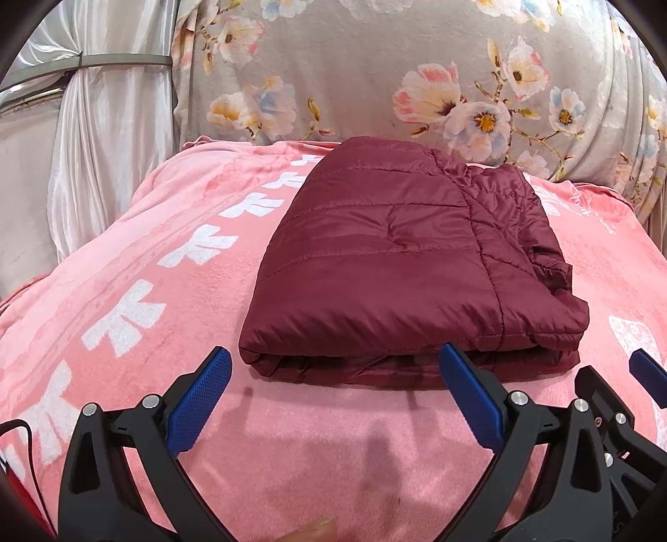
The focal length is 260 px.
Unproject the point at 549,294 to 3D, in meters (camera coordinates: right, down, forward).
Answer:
(0.138, 0.015, 0.120)

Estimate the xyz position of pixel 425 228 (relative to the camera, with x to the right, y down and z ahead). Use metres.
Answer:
(0.062, -0.028, 0.164)

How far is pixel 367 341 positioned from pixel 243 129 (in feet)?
2.52

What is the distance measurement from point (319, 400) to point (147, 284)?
24.3 cm

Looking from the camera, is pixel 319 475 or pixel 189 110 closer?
pixel 319 475

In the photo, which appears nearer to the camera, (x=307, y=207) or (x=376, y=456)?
(x=376, y=456)

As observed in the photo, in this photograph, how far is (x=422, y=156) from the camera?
24.0 centimetres

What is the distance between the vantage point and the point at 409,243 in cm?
15.4

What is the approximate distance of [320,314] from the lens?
0.12 m

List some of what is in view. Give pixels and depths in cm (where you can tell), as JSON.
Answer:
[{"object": "dark red quilted jacket", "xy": [400, 267], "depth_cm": 13.8}, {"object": "pink blanket", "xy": [146, 259], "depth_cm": 29.4}, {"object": "white curtain", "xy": [104, 125]}, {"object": "grey floral cover", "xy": [375, 75], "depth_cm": 48.8}]

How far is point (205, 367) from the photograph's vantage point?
0.292 feet

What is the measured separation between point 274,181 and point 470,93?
1.775 ft

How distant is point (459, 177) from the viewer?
0.22 metres

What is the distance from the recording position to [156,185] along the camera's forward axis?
52.6 centimetres

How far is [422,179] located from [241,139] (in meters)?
0.68

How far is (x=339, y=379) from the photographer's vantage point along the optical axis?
0.14m

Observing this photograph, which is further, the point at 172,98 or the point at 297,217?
the point at 172,98

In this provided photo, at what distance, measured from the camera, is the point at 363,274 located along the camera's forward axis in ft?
0.45
